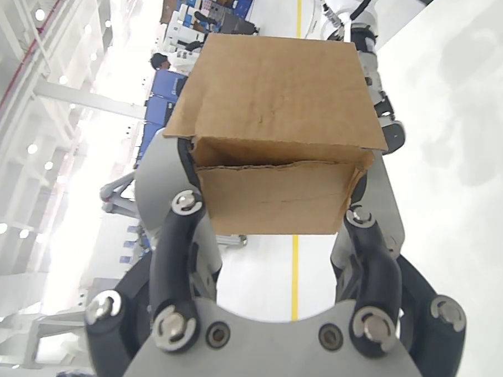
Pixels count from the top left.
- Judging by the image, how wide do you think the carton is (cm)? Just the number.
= 8.3
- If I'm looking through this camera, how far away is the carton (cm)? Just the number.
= 11.0
